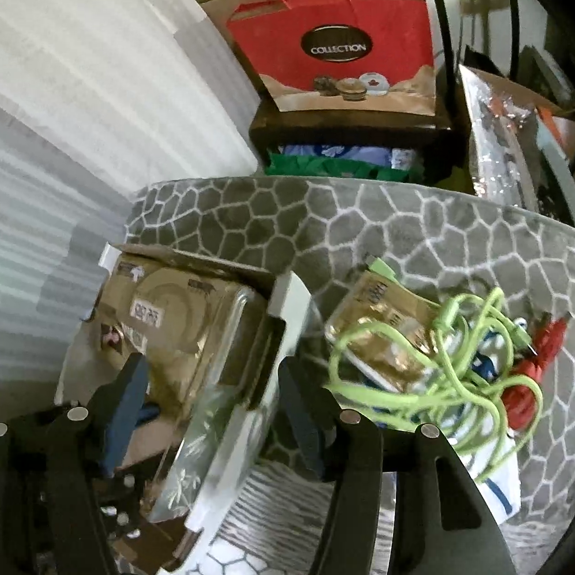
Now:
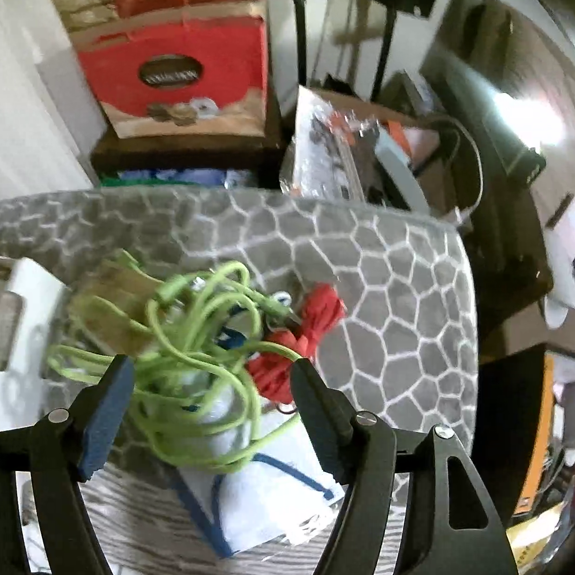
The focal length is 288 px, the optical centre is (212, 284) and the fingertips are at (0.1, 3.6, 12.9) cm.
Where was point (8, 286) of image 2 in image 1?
[272, 309]
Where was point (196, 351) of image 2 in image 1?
[463, 380]
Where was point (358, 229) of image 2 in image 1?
[567, 255]
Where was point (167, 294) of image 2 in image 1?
[448, 322]
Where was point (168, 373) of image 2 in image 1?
[435, 403]
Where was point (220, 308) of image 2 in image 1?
[480, 335]
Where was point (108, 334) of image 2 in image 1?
[380, 361]
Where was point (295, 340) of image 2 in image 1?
[535, 371]
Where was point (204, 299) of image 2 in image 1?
[479, 328]
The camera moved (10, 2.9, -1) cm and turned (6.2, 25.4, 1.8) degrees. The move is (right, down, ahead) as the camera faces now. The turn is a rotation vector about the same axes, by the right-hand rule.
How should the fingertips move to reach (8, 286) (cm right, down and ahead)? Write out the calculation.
Same point in image 1: (272, 309)
Lens distortion: too large to triangulate
Depth by eye: about 15.8 cm
Right of the camera: about -13.7 cm
Down from the camera: about 0.1 cm
Offset = (right, down, depth) - fingertips = (-13.7, 0.1, 15.8) - (0.1, 3.6, 12.9) = (-13.8, -3.5, 2.9) cm
Would the fingertips close on that exact spot? no
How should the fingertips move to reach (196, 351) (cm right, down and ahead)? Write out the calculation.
Same point in image 1: (463, 380)
Lens distortion: too large to triangulate
Depth by eye: about 17.5 cm
Right of the camera = (x - centre x) * depth / focal length = (196 - 212) * 17.5 / 288 = -1.0 cm
Down from the camera = (y - centre y) * depth / focal length = (351 - 284) * 17.5 / 288 = 4.1 cm
Offset = (right, down, depth) - fingertips = (-1.0, 4.1, 17.5) - (0.1, 3.6, 12.9) = (-1.1, 0.5, 4.6) cm
Would the fingertips close on that exact spot? no
